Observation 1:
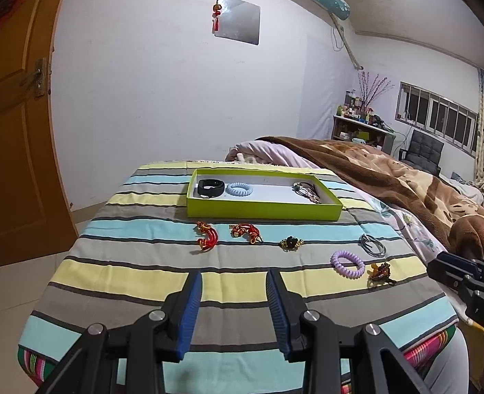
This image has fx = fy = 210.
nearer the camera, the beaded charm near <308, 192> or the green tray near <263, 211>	the green tray
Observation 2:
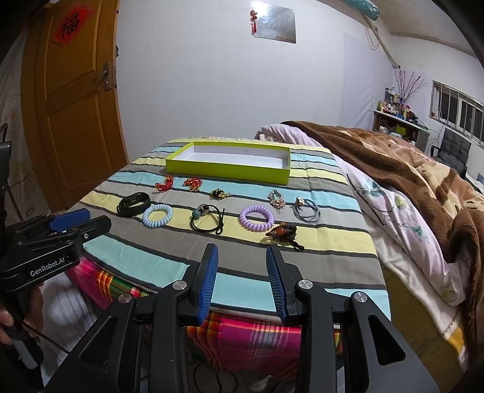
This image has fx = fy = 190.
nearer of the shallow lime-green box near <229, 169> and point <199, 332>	point <199, 332>
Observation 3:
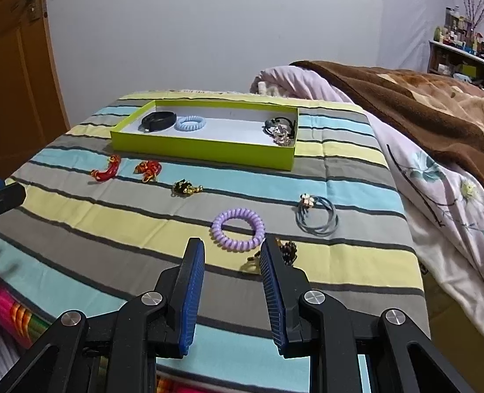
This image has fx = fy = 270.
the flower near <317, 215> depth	28.0 cm
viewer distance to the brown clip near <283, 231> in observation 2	22.6 cm
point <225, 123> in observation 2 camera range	142.3 cm
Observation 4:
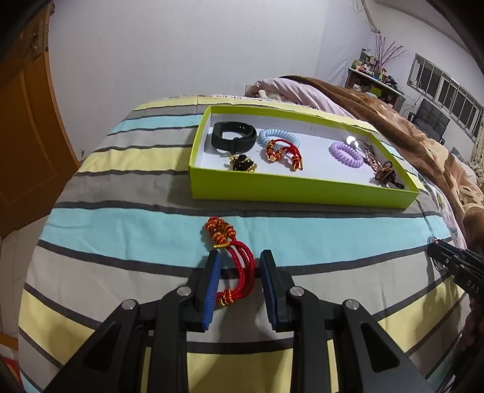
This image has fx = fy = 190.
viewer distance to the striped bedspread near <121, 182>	16.3 cm
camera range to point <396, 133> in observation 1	204.0 cm
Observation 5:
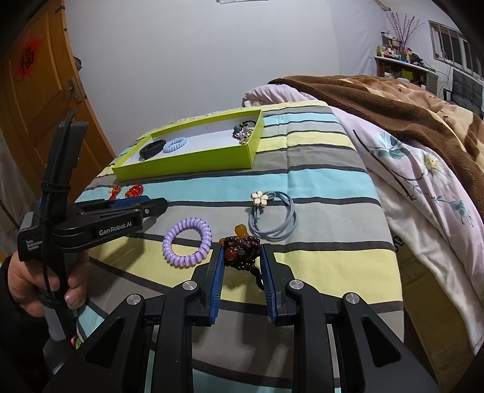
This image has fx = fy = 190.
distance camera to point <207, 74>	109.0 cm
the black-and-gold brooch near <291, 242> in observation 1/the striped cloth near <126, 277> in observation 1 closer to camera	the striped cloth
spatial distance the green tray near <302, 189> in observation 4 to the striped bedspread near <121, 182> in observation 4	17.5 cm
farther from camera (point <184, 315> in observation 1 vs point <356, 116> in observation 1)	point <356, 116> in observation 1
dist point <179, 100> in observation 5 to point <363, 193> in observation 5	136.0 cm
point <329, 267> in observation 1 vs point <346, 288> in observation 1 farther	point <329, 267> in observation 1
